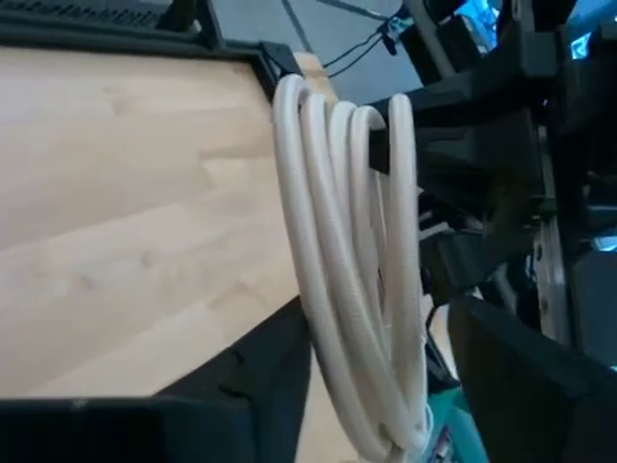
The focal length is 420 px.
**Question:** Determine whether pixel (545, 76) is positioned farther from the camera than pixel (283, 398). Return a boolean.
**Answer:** true

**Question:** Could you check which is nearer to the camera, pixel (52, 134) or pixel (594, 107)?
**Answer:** pixel (594, 107)

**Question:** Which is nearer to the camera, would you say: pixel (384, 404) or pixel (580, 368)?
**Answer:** pixel (580, 368)

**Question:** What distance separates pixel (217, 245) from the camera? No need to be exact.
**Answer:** 17 in

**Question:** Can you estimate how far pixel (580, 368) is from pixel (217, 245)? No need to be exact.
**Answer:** 15 in

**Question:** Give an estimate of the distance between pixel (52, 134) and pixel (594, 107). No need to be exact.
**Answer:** 15 in

